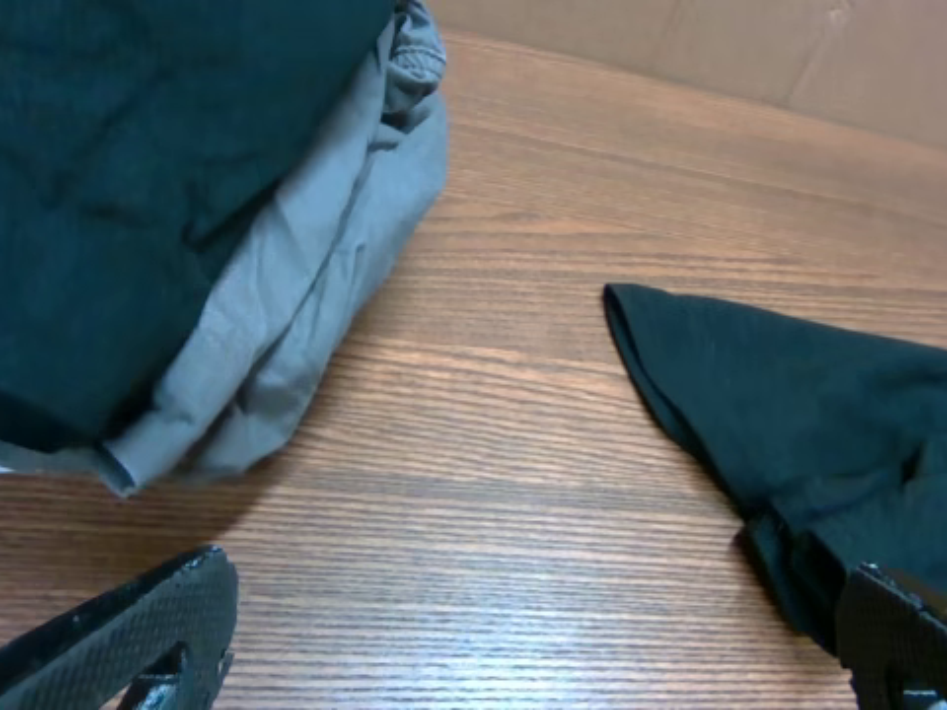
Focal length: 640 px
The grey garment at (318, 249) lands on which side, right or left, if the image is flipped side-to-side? right
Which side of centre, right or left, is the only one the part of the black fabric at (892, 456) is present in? right
